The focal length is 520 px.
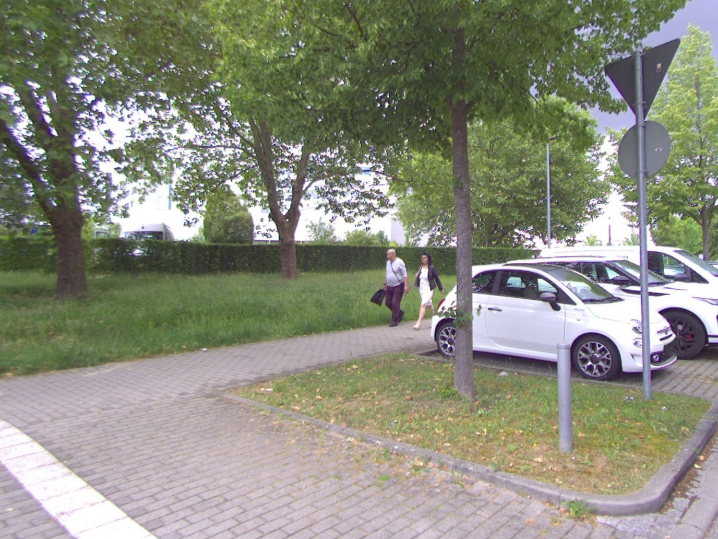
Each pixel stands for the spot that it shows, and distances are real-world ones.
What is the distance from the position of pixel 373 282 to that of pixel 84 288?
9122mm

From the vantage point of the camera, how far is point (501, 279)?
7810mm

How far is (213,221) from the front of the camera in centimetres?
3783

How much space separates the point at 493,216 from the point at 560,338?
26783 millimetres

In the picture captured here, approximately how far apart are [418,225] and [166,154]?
1124 inches

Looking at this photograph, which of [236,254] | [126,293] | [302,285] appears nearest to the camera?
[126,293]

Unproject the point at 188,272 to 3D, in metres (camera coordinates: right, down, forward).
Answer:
(-6.94, 0.10, 21.40)

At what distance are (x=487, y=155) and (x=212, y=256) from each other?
17.4 meters

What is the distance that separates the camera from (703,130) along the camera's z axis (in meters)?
15.6

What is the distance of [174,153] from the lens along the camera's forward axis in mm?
25565

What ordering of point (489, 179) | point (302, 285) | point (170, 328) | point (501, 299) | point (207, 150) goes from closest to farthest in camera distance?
point (501, 299), point (170, 328), point (302, 285), point (207, 150), point (489, 179)

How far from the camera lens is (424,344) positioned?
29.7 ft

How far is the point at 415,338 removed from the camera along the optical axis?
9.71m

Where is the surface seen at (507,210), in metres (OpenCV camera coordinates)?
(8.62, -3.26, 29.58)

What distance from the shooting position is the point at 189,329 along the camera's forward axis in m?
9.76

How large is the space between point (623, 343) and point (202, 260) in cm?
2107

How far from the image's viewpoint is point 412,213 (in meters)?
49.3

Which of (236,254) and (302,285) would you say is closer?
(302,285)

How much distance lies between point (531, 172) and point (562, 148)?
259 centimetres

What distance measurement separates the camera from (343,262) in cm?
2712

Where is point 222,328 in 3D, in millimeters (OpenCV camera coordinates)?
(-2681, 1115, 10326)

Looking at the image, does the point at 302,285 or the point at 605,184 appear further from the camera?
the point at 605,184

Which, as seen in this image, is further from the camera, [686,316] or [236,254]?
[236,254]
